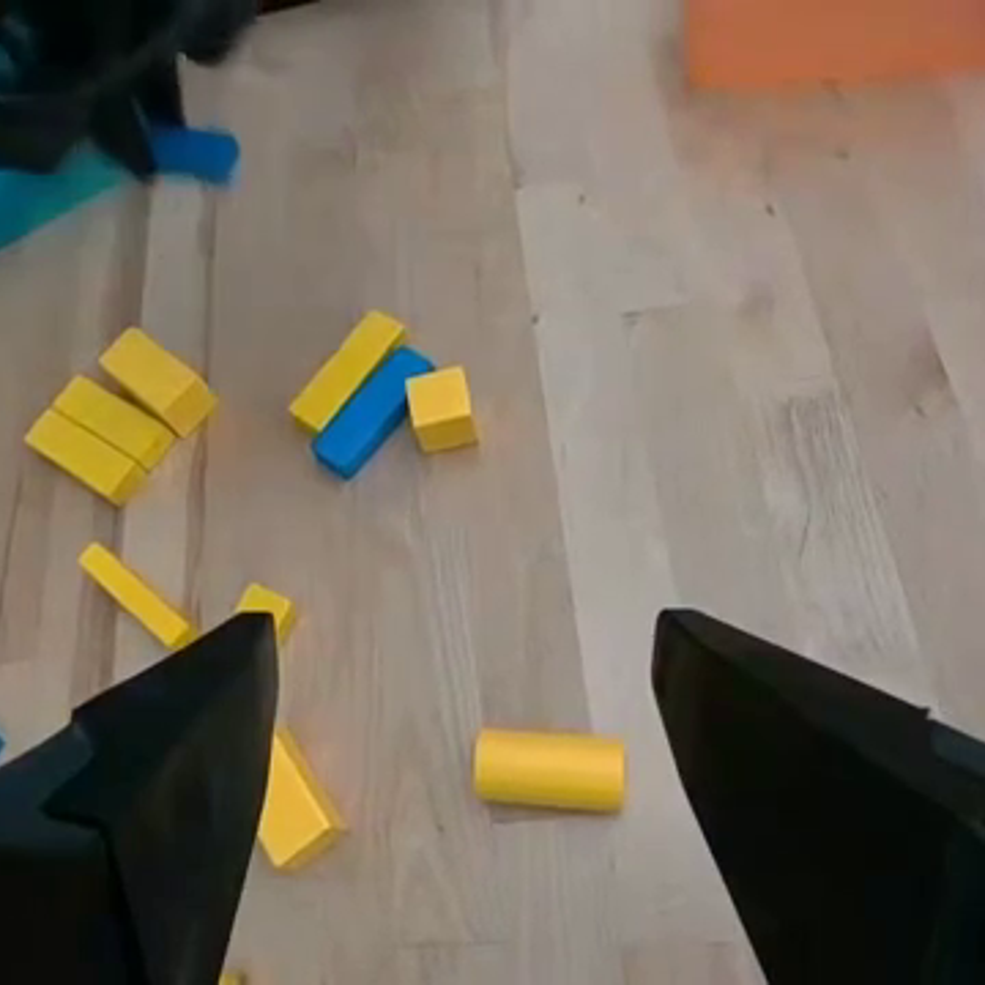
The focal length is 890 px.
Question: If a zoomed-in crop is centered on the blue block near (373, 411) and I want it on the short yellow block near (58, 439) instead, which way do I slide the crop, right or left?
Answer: left

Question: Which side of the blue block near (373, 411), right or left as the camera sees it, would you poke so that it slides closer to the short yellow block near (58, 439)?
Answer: right

